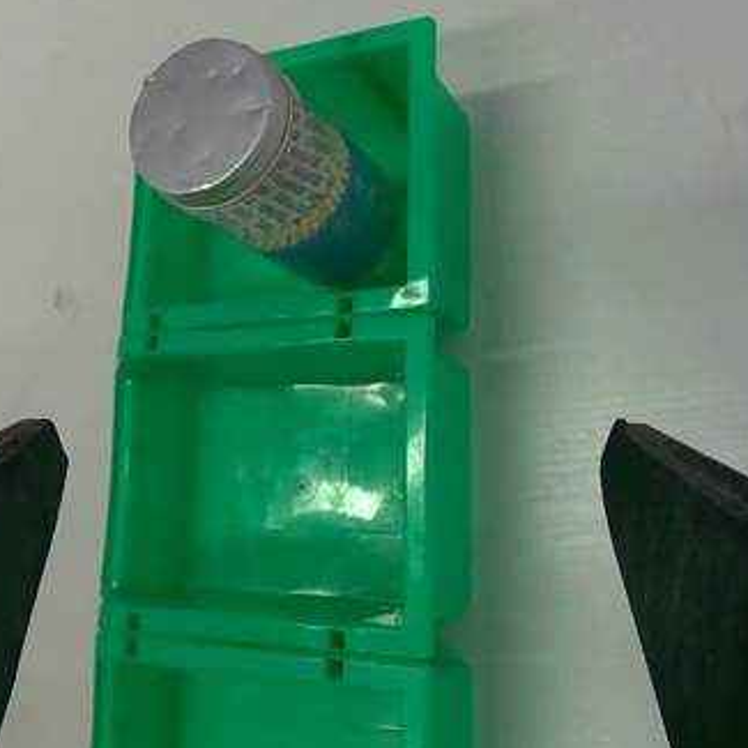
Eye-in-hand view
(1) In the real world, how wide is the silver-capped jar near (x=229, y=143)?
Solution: 54 millimetres wide.
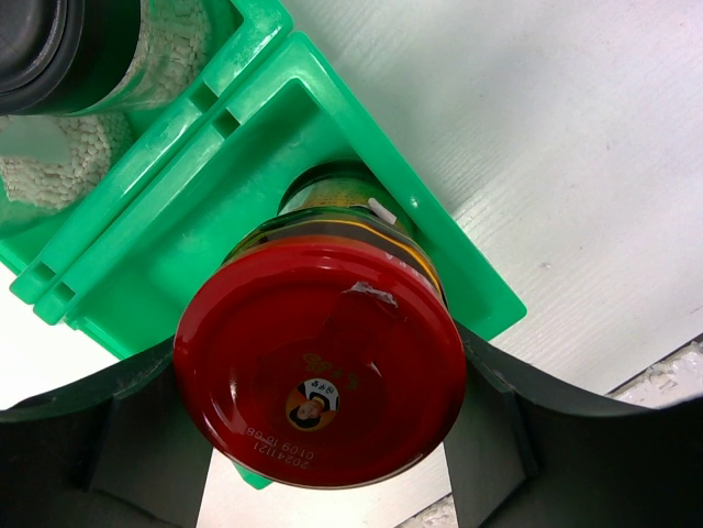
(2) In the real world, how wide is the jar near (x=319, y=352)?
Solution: 63 millimetres wide.
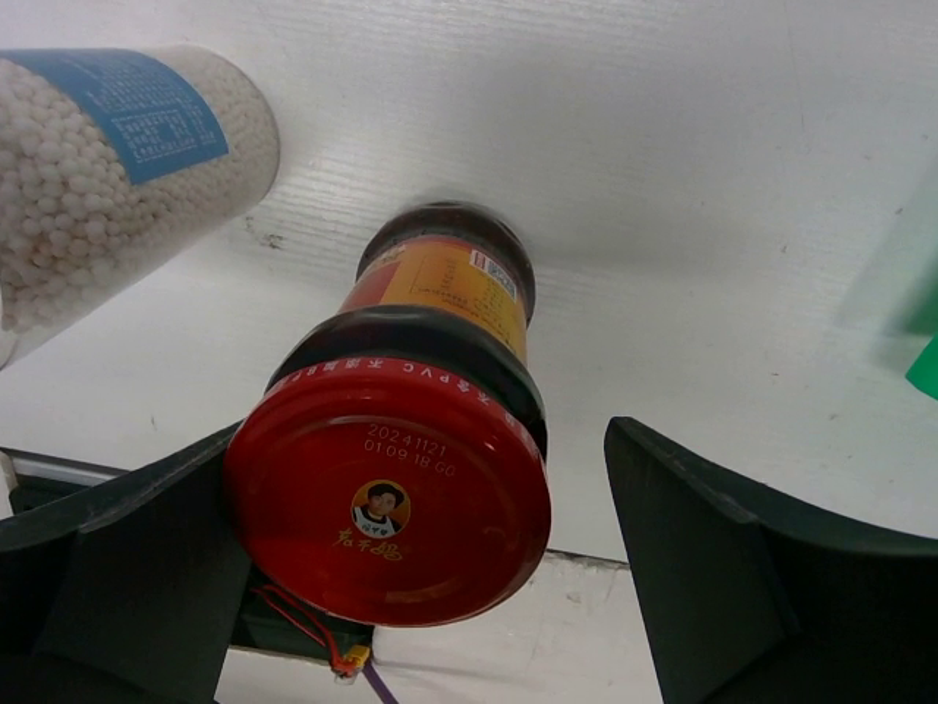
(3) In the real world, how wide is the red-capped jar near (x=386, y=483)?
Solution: 61 millimetres wide.
